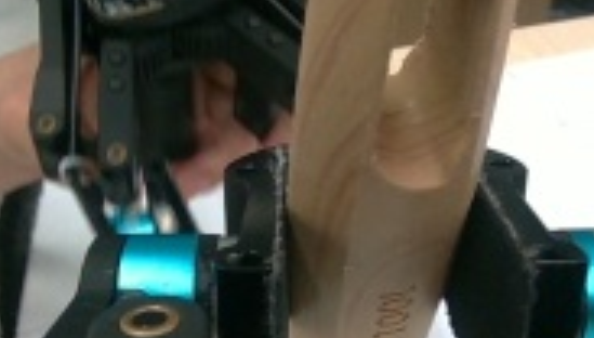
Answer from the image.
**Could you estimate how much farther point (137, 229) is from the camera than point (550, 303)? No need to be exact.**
11 centimeters

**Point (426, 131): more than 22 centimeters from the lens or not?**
no

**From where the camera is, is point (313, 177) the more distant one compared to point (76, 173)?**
no

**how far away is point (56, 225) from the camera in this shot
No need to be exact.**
45 centimeters

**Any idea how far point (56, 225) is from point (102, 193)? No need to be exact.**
28 centimeters

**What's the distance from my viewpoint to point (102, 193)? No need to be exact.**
20 centimeters

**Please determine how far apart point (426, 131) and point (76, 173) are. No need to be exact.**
13 centimeters

